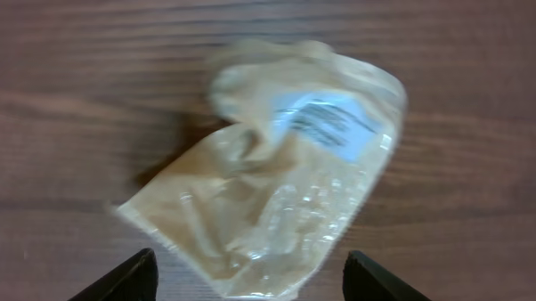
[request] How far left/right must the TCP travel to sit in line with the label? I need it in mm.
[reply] 42 mm to the right.
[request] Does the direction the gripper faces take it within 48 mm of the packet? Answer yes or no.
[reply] Yes.
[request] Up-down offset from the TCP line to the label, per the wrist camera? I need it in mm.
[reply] 26 mm up.
